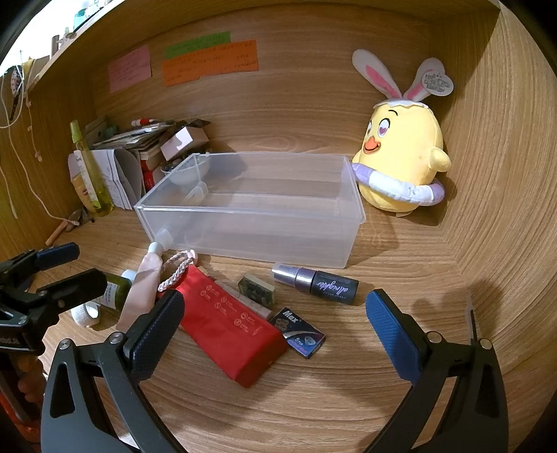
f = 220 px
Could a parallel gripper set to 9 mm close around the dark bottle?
No
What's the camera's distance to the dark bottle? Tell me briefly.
The dark bottle sits about 193 mm away.
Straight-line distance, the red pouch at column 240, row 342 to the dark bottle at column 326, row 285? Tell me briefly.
About 93 mm apart.
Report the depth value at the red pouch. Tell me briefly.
That's 152 mm.
